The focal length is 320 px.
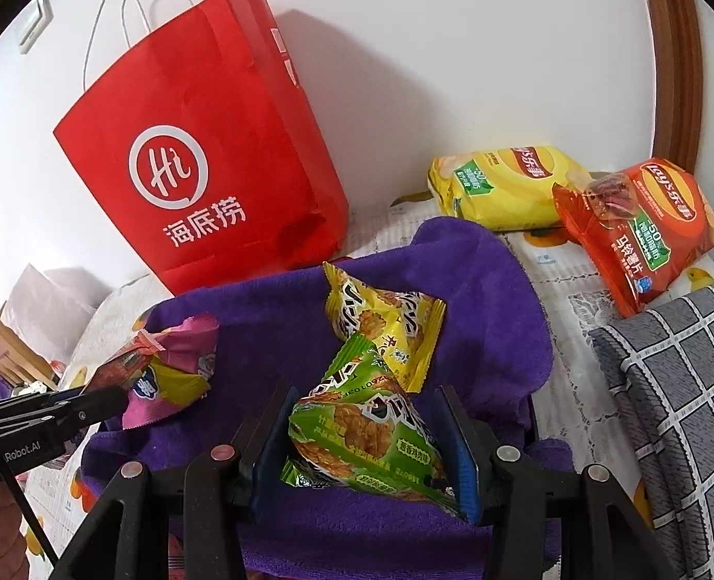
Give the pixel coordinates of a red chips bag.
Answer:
(639, 227)

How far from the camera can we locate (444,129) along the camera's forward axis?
0.318m

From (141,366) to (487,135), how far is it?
1.306 ft

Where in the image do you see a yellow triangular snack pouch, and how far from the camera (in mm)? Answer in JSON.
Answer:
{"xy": [391, 321], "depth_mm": 184}

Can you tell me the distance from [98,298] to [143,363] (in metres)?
0.522

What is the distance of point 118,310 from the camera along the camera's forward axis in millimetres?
415

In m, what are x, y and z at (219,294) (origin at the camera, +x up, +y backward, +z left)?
(-0.003, -0.275, 0.127)

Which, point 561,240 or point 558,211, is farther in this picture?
point 561,240

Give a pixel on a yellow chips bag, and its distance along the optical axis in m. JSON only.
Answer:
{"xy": [505, 186], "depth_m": 0.249}

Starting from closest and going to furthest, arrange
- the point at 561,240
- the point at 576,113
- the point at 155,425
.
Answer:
1. the point at 155,425
2. the point at 561,240
3. the point at 576,113

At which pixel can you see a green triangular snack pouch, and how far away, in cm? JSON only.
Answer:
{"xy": [365, 434], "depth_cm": 8.2}

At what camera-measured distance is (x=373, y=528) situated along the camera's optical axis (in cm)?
13.0

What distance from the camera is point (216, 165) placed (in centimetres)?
23.0

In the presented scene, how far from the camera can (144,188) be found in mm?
237

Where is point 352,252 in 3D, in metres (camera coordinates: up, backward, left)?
(0.038, -0.320, 0.004)

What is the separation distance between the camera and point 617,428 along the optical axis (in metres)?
0.122

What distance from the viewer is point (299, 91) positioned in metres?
0.262

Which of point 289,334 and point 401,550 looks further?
point 289,334

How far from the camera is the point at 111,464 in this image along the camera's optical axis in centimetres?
17.9

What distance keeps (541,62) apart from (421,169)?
204mm

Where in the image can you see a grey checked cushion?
(696, 398)

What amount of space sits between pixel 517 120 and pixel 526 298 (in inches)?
10.34
